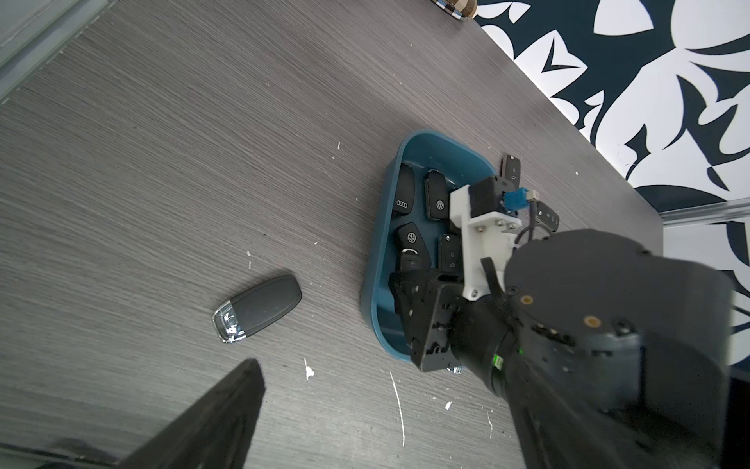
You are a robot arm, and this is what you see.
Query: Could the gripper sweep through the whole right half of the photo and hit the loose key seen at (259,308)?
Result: No.
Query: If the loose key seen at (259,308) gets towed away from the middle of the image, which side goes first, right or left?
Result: Left.
